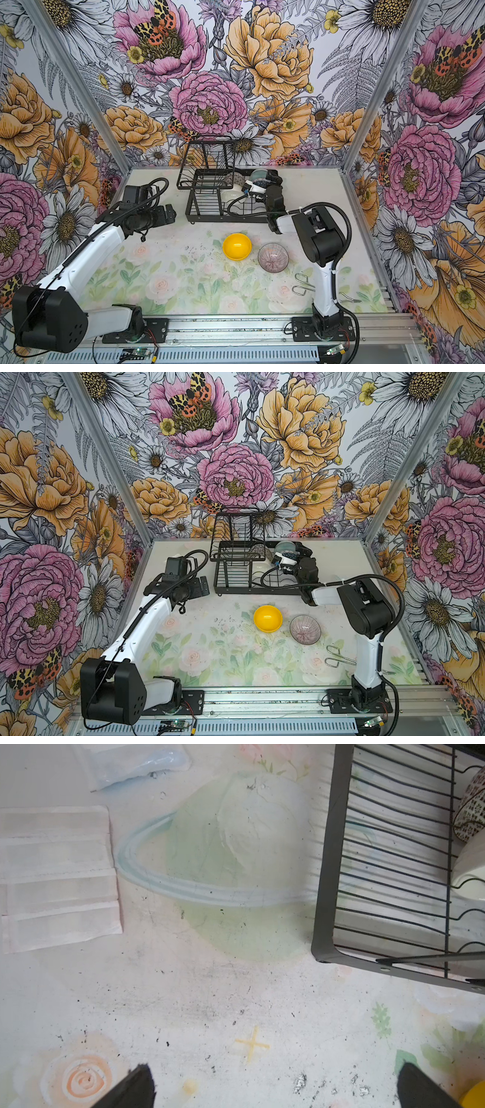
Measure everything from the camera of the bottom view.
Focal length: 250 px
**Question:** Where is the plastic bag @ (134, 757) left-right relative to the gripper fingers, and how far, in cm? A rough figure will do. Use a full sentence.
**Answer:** Taken left-right from the claw, the plastic bag @ (134, 757) is located 13 cm to the left.

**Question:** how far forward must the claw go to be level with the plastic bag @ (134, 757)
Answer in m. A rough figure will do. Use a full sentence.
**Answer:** Along where the gripper points, the separation between its tips and the plastic bag @ (134, 757) is 0.23 m.

